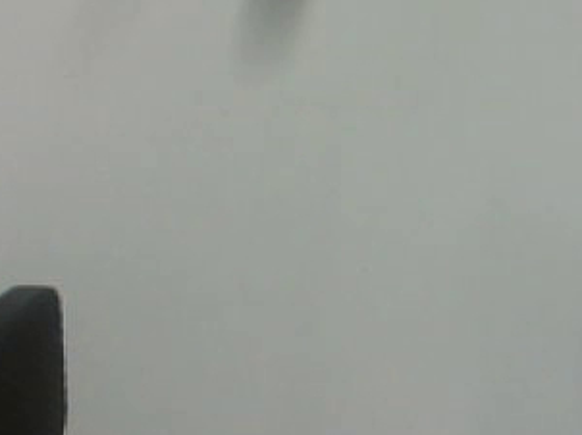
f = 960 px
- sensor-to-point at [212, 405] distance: 14.2 inches.
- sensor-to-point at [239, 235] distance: 15.6 inches.
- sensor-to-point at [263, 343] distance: 14.6 inches.
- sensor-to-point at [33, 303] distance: 4.4 inches.
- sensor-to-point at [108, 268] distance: 15.6 inches.
